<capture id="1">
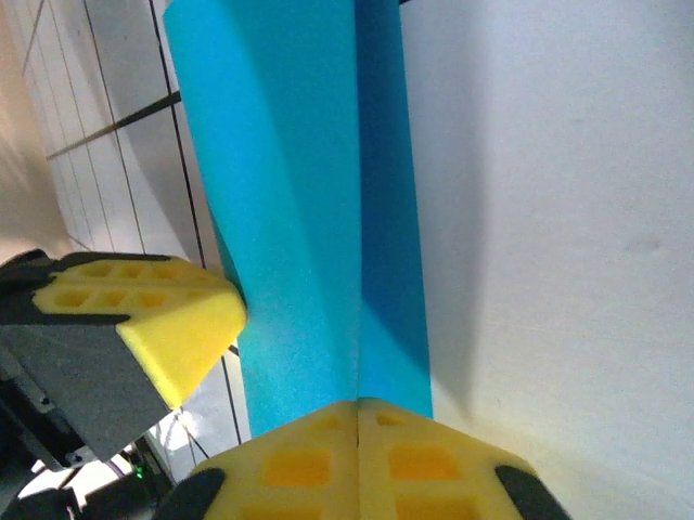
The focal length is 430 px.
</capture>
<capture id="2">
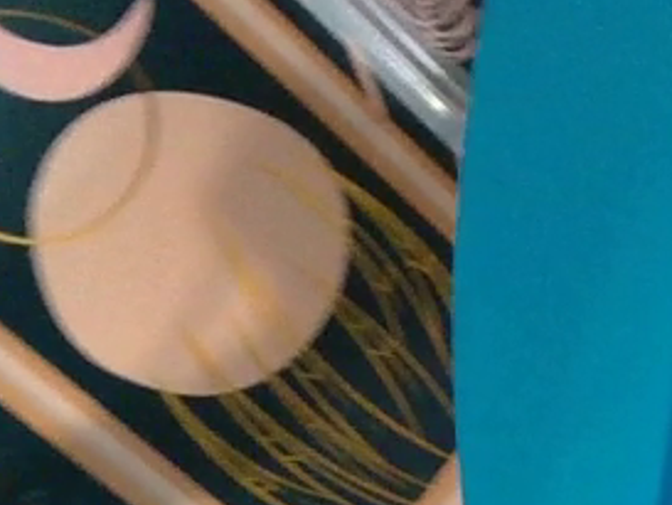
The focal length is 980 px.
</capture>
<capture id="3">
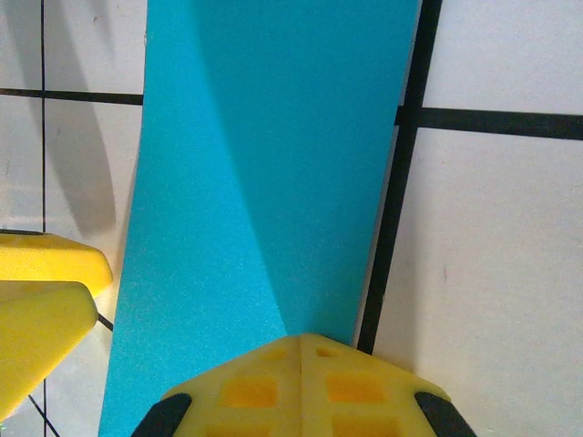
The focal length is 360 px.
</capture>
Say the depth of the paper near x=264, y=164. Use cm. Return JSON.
{"result_cm": 9.8}

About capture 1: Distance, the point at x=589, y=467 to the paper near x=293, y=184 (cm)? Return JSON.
{"result_cm": 7.9}

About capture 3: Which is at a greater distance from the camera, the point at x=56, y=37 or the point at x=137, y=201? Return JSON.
{"result": "point at x=56, y=37"}

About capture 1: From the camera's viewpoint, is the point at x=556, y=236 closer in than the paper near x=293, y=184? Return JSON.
{"result": true}

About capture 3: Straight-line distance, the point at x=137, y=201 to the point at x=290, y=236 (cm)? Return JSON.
{"result_cm": 7.5}

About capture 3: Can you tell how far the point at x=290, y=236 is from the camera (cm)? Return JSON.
{"result_cm": 9.4}

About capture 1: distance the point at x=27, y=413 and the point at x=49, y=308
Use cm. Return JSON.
{"result_cm": 3.7}

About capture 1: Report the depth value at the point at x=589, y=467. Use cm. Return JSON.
{"result_cm": 6.6}

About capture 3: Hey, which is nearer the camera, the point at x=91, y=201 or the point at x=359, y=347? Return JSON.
{"result": "point at x=359, y=347"}

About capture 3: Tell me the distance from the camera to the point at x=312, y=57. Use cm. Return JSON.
{"result_cm": 8.6}

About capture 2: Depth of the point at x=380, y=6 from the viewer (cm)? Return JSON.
{"result_cm": 88.5}

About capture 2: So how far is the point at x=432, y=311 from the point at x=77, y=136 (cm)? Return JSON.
{"result_cm": 32.3}

